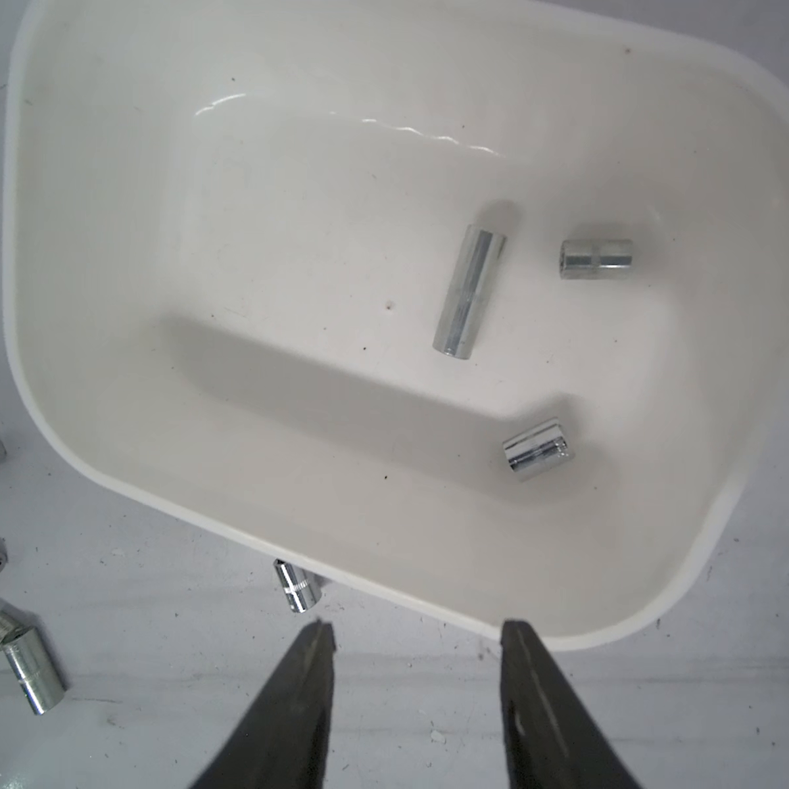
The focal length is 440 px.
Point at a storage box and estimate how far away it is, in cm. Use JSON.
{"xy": [27, 286], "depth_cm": 16.2}
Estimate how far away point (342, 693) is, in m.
0.244
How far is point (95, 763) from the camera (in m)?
0.295
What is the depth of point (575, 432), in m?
0.190
